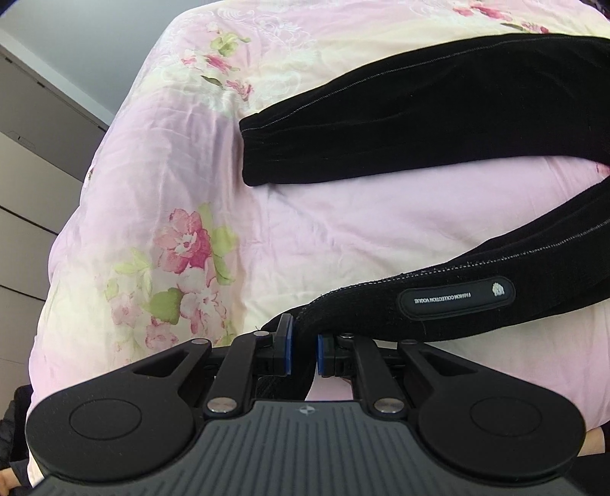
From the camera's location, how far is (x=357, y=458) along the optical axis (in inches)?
1.76

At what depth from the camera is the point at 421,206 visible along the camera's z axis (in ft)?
0.84

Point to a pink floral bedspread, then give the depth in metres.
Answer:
[343,228], 0.279 metres

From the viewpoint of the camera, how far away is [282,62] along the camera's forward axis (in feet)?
1.35

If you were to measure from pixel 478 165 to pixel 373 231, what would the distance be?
0.14 metres

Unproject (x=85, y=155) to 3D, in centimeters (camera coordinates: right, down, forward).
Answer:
(-187.6, -86.4, 179.0)

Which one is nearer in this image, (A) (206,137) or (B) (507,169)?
(B) (507,169)

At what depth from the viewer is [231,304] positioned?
0.28 metres

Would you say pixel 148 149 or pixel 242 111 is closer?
pixel 148 149

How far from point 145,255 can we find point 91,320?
8.7cm

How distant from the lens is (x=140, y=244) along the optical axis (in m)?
0.25

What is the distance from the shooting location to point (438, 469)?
1.53 inches

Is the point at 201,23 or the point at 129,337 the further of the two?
the point at 201,23

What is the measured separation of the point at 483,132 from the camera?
24.3 cm

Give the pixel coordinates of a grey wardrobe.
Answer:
(34,160)

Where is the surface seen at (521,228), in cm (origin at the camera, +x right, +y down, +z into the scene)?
(19.5, -2.6, 20.1)

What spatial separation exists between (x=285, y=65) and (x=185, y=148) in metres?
0.23

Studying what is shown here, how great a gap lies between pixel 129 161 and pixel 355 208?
0.884 feet

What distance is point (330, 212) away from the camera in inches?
11.45
